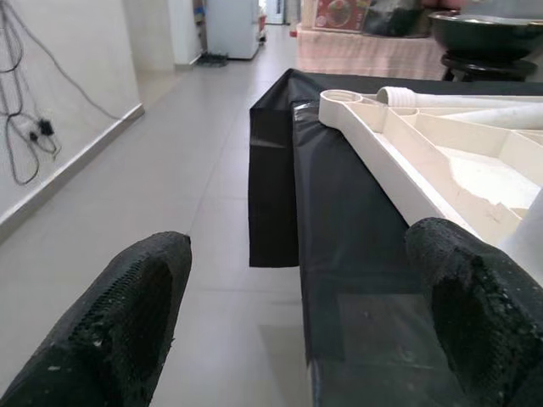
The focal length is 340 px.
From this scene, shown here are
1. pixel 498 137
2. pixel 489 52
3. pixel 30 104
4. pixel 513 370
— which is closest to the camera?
pixel 513 370

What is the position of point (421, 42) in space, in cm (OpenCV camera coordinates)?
(45.2, -48.6, 104.3)

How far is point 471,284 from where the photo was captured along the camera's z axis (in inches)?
2.78

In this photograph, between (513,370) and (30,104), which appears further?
(30,104)

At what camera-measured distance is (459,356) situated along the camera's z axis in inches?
2.95

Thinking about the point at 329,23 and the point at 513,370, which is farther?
the point at 329,23

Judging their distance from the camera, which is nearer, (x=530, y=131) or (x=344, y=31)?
(x=530, y=131)

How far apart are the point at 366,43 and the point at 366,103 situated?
0.845m

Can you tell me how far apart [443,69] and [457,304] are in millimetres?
1203

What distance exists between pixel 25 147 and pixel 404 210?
4.589ft

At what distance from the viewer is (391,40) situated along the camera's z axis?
1.048m

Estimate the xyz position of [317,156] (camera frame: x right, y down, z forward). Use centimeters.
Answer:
(4.0, -4.1, 31.6)

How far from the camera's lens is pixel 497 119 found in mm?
328

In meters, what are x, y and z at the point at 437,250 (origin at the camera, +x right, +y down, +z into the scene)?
(0.041, 0.012, 0.085)

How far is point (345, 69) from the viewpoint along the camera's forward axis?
110.7 centimetres

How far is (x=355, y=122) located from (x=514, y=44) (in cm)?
77.2

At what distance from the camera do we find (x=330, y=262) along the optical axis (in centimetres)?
20.6

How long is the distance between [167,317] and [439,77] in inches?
48.34

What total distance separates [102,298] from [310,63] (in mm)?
1149

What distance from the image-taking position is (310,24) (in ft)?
3.587

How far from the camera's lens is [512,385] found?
61 millimetres

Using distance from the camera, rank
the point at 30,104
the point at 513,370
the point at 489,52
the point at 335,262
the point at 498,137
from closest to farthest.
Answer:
1. the point at 513,370
2. the point at 335,262
3. the point at 498,137
4. the point at 489,52
5. the point at 30,104

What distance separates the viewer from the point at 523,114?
0.326 metres
